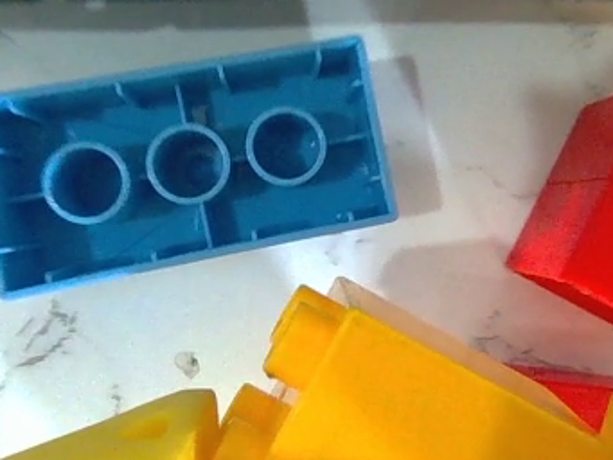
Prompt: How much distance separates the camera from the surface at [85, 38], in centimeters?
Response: About 13.8 centimeters from the camera.

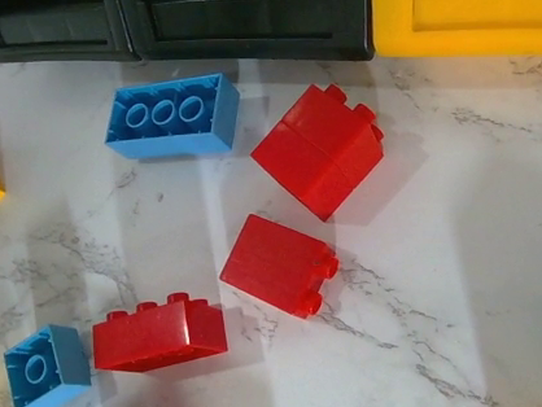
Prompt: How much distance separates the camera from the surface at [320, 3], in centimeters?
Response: About 20.9 centimeters from the camera.

